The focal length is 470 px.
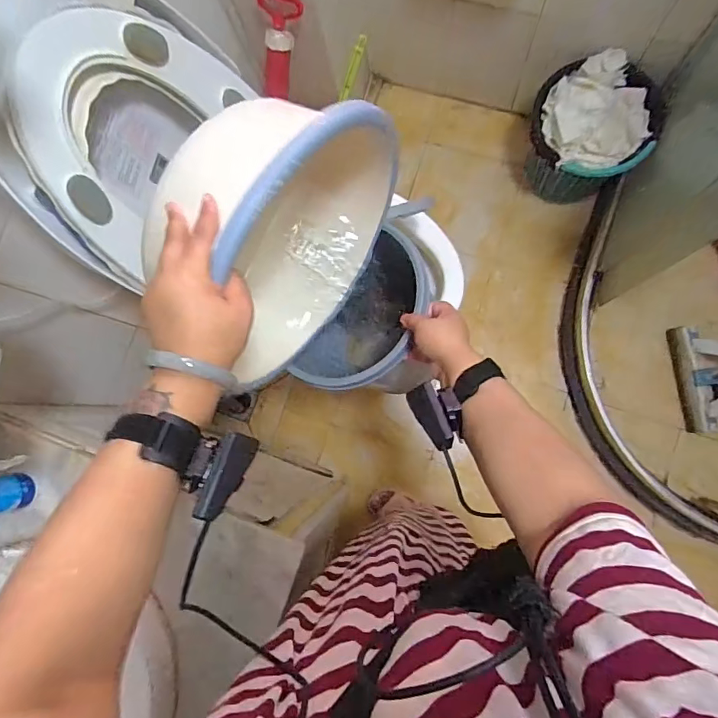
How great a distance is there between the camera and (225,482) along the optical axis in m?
0.370

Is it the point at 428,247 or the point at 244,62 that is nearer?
the point at 428,247

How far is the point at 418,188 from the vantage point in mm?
1430

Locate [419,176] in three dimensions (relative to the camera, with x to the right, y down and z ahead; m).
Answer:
(0.181, -0.547, 1.419)

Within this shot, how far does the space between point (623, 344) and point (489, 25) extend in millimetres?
994

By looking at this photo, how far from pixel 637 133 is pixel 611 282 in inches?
14.33

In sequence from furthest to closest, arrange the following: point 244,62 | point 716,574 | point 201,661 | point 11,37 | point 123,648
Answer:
point 716,574 > point 244,62 > point 201,661 > point 11,37 > point 123,648

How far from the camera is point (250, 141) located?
45.4 centimetres

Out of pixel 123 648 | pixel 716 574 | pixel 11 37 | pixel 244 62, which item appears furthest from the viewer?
pixel 716 574

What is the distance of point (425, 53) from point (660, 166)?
0.674 metres

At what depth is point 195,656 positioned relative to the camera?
653 mm

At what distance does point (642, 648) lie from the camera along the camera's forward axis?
0.785ft

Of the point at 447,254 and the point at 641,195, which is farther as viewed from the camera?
the point at 641,195

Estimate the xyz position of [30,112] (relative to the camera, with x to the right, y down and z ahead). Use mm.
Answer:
(-379, -285, 548)

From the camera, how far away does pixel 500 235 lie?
129.9cm

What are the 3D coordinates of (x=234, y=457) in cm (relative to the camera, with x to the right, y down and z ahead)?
(-9.8, 7.7, 37.5)

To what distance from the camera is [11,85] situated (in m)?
0.534

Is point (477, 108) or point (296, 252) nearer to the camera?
point (296, 252)

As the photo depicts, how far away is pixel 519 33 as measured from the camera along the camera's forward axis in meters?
1.234

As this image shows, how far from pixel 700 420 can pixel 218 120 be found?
139.6 centimetres

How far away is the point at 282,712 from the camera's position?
33.5 centimetres

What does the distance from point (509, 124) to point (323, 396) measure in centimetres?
96.4

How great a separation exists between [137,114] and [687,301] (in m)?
1.461
